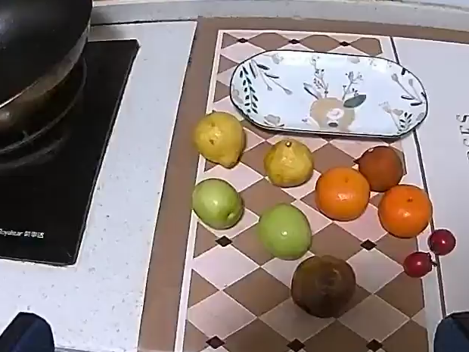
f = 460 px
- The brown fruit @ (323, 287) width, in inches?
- Around 2.6 inches, I'd say.
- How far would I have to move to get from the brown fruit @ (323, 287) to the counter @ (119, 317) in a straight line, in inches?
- ~8.7 inches
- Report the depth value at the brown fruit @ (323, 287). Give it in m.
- Around 0.440 metres.
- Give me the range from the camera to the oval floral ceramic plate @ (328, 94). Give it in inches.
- It's 25.4 inches away.
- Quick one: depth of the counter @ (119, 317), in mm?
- It's roughly 477 millimetres from the lens.
